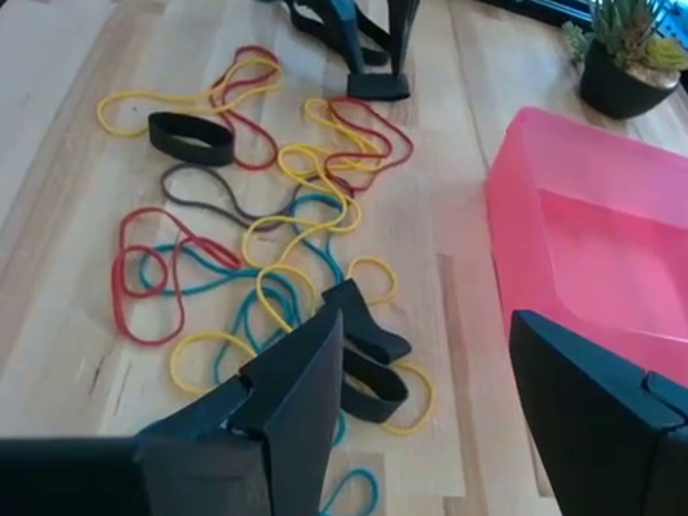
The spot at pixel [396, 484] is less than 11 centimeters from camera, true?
No

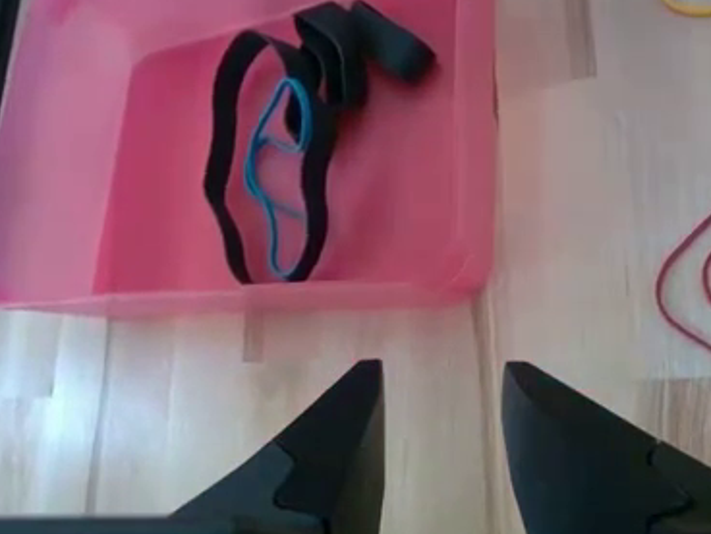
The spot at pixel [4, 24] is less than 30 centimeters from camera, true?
No

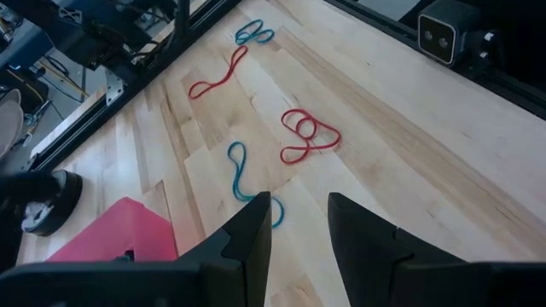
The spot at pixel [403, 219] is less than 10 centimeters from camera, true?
No

